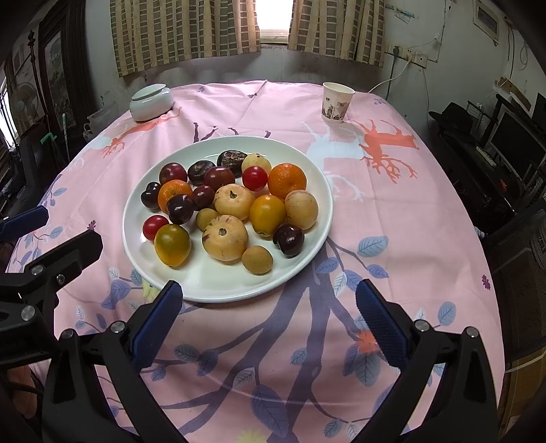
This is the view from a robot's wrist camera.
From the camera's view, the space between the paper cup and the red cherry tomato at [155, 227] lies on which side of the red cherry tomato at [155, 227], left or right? Right
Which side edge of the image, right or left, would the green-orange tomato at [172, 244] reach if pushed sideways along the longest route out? Right
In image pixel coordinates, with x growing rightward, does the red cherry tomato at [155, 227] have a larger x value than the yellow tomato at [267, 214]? No
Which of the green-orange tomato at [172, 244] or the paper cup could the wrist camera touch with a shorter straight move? The green-orange tomato
